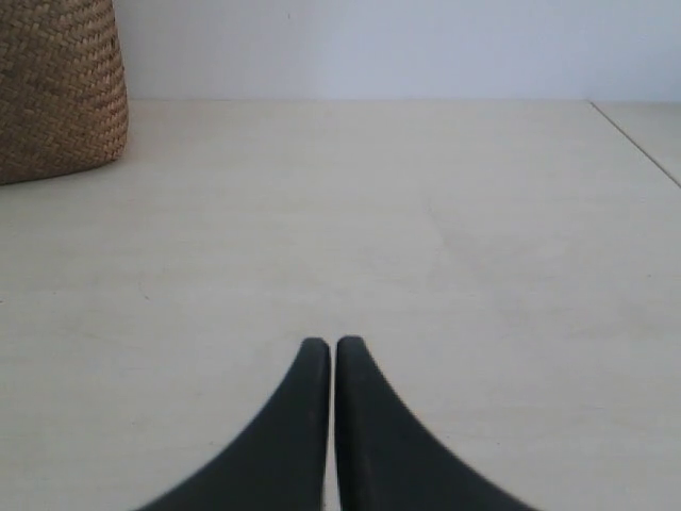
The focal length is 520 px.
Prompt: What distance is the surface at 135,346 from the camera at? Roughly is fine.
Response: 33 cm

Prompt: How far is the surface at 522,424 from where the picture was taken? Roughly is fine.
Response: 29 cm

Prompt: How far off is the surface at 221,478 from whoever took this picture? Roughly is fine.
Response: 6 cm

Prompt: What depth does the camera see the surface at 669,244 at? Roughly is fine.
Response: 43 cm

